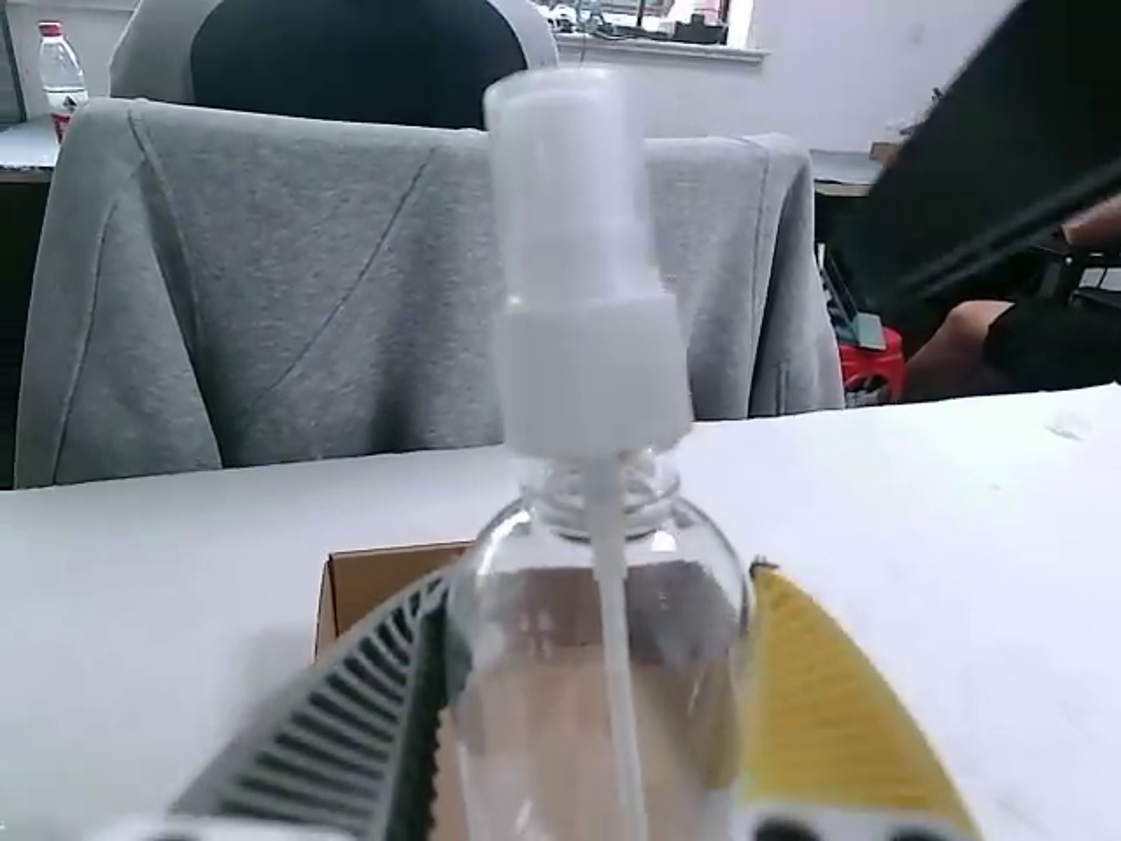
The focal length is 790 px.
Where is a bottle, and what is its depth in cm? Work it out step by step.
Position in the image: (60, 70)
Edge pixels: (42, 83), (83, 74)
Apparent size = sqrt((83 - 42)**2 + (83 - 74)**2) = 42 px
True size ~ 9.2 cm
Distance from the camera = focal length * true size / apparent size = 790 * 9.2 / 42 = 173.0 cm
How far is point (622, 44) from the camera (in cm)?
248.0
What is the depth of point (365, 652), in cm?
10.0
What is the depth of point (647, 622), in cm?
9.9
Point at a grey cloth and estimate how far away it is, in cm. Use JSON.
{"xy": [267, 289], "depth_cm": 50.5}
